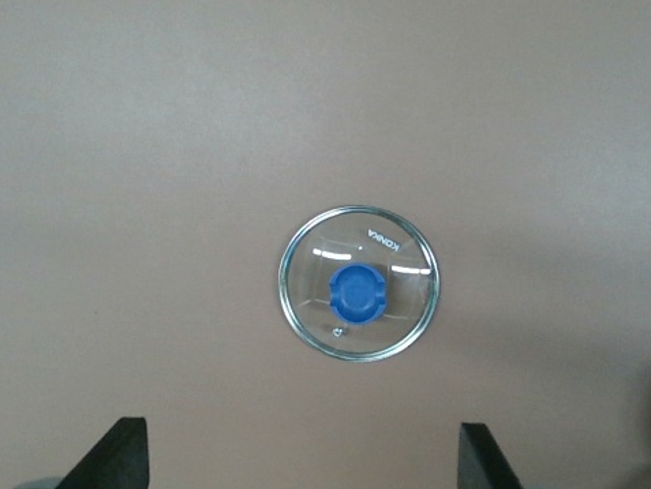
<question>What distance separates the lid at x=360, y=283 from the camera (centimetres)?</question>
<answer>The distance between the lens and the lid at x=360, y=283 is 52.2 cm.</answer>
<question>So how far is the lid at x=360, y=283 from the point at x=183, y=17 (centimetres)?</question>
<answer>The real-world distance between the lid at x=360, y=283 and the point at x=183, y=17 is approximately 33.2 cm.</answer>
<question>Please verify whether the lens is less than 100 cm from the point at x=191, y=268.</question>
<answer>yes</answer>
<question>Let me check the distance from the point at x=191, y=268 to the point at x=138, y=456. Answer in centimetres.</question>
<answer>The actual distance between the point at x=191, y=268 and the point at x=138, y=456 is close to 45.5 cm.</answer>
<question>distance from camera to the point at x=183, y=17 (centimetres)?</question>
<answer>The point at x=183, y=17 lies at roughly 55.6 cm from the camera.</answer>
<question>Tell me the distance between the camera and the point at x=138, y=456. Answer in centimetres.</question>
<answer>The depth of the point at x=138, y=456 is 14.6 cm.</answer>
